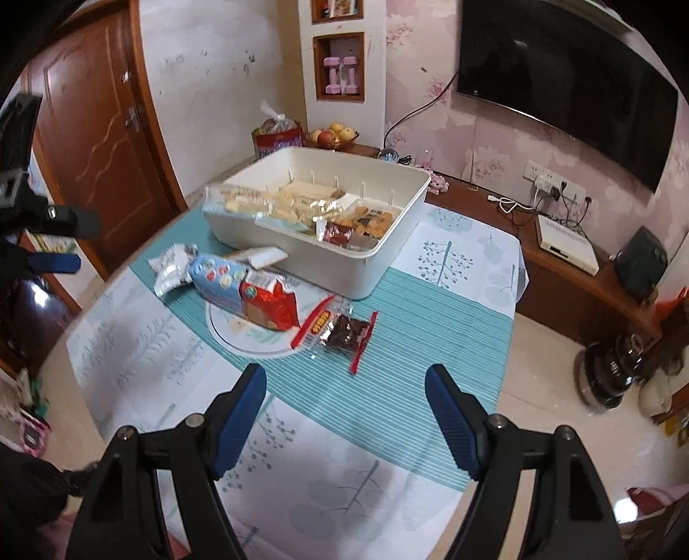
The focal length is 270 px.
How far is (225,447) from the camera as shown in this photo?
0.066m

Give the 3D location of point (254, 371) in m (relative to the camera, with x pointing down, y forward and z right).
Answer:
(0.031, 0.101, -0.037)

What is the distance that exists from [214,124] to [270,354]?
2.249 meters

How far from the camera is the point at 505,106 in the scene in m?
0.732

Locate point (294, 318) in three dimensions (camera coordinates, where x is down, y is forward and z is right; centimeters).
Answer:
(2.5, 30.2, -5.9)

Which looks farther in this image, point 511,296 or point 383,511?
point 511,296

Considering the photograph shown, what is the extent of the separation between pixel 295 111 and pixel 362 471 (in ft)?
10.007

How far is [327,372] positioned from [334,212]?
22.6 centimetres

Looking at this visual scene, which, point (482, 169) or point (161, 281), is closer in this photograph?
point (161, 281)

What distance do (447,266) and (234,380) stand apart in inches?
12.85

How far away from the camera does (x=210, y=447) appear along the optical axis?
0.203 ft

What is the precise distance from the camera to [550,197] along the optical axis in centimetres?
91.8

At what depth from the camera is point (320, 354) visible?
0.290m

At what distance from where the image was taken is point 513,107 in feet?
2.332

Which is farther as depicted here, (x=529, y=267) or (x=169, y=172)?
(x=169, y=172)

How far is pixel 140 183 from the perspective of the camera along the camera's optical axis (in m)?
1.451

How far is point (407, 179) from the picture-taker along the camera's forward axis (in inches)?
16.23

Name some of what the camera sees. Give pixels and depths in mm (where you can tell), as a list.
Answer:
- teal runner (409, 323): 311 mm
- fruit bowl (332, 134): 1036 mm
- white bin (336, 267): 294 mm
- low cabinet (560, 276): 802 mm
- dark kettle (612, 375)
